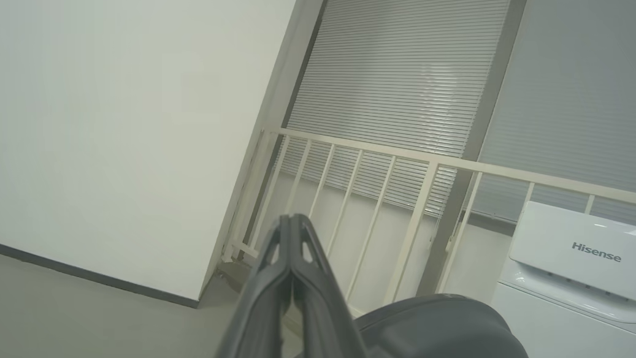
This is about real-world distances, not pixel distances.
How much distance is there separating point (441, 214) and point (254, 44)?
40.87 inches

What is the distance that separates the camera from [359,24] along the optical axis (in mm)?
1619

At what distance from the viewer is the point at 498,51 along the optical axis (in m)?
1.262

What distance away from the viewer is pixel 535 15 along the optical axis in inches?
48.10

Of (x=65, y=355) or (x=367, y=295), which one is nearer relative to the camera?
(x=65, y=355)

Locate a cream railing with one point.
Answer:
[432, 162]

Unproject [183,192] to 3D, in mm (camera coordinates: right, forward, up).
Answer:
(-573, 1233, -61)

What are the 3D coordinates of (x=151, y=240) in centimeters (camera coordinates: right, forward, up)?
(-69.9, 121.3, -26.2)

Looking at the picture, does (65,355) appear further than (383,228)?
No

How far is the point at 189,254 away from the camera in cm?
125.2

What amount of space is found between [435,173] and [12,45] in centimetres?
176.4

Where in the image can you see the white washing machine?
(581, 298)

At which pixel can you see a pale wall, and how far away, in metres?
[61, 109], 1.099 metres

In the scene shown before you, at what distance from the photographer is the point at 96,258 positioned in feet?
3.826

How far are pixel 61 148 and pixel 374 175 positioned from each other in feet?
4.297

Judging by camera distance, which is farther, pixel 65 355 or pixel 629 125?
pixel 629 125

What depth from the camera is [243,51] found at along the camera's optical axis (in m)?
1.228

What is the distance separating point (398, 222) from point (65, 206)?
1.367 metres

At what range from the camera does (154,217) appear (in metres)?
1.212

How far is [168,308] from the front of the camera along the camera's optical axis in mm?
1185
